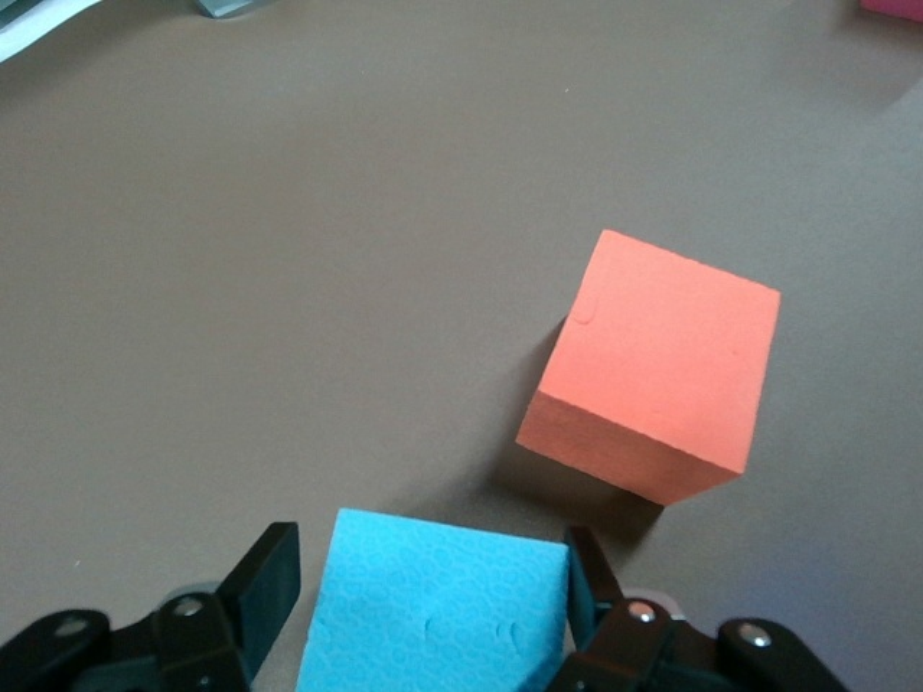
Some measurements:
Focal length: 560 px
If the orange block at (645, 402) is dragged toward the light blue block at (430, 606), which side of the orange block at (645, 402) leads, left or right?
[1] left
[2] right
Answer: [1] left
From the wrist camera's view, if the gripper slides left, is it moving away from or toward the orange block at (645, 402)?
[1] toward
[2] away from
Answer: [2] away from
